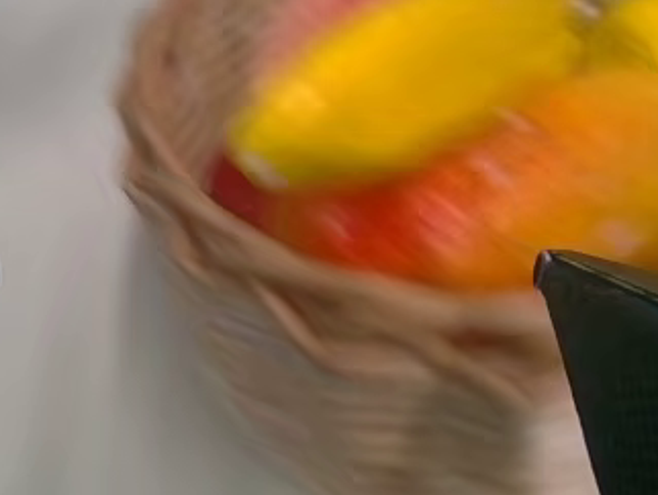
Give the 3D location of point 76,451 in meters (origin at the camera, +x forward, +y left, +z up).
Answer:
(0.239, 0.076, -0.062)

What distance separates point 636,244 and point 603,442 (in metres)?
0.098

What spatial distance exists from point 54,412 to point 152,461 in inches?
1.56

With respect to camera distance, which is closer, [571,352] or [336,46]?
[571,352]

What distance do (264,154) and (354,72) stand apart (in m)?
0.026

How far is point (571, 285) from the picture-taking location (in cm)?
10.2

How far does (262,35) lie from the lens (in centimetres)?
25.6

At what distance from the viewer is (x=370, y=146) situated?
0.178 m

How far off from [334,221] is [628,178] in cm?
6.2

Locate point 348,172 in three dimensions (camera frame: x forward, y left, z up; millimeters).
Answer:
(180, -4, 17)

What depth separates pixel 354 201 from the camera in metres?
0.183

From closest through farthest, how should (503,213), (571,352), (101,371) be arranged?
(571,352)
(503,213)
(101,371)

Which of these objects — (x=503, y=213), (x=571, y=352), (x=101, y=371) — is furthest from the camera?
(x=101, y=371)

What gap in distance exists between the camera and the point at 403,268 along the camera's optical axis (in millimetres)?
174

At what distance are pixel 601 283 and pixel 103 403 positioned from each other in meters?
0.190

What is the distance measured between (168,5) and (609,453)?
0.168 metres

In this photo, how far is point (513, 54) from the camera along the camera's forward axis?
0.643 ft

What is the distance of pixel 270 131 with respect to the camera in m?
0.173

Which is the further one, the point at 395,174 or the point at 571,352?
the point at 395,174

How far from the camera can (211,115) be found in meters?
0.234

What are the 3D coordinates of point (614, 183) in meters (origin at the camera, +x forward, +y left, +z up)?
(0.178, -0.059, 0.014)

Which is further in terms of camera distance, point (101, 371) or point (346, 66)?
point (101, 371)

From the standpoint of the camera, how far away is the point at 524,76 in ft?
0.654
